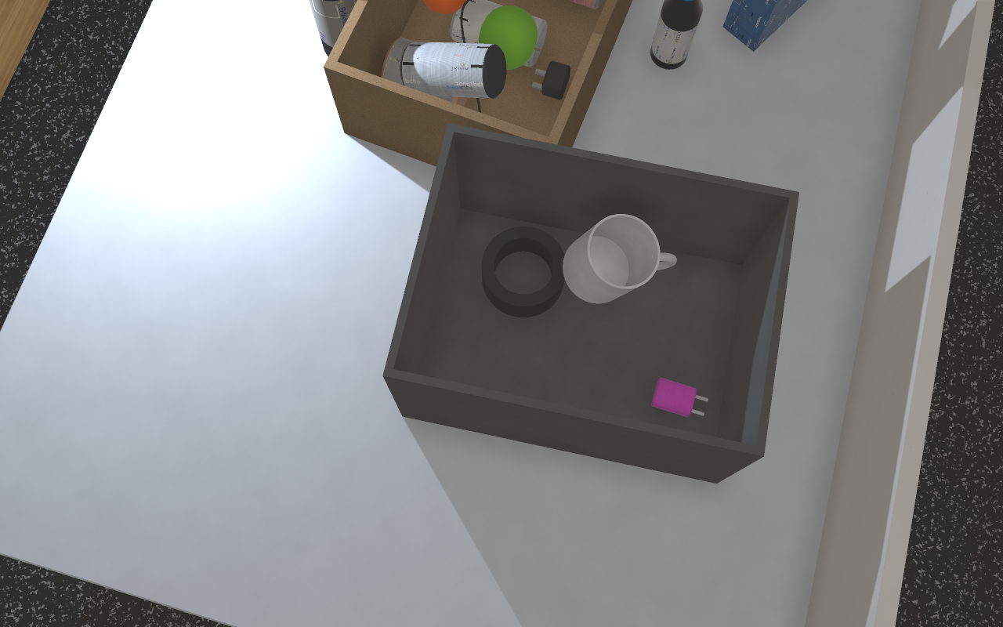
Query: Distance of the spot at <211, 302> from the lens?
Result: 126 cm.
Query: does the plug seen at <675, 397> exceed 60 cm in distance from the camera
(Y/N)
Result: Y.
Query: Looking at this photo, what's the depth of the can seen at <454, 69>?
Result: 119 cm.
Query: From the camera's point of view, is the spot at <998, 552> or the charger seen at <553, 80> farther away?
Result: The spot at <998, 552>.
